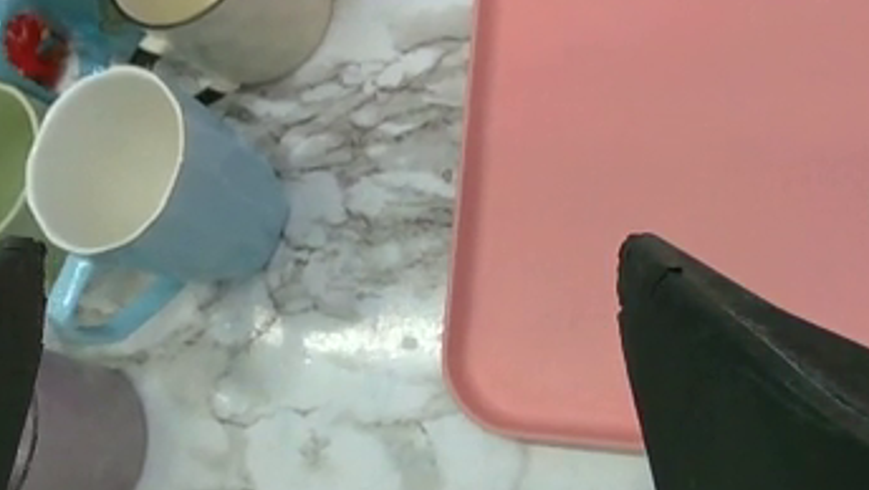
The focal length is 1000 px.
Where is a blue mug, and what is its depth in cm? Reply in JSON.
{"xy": [173, 208], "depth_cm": 40.0}
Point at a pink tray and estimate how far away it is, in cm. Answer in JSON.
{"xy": [741, 18], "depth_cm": 43.7}
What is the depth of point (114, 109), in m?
0.438
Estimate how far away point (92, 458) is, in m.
0.459
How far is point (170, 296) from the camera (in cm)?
46.9
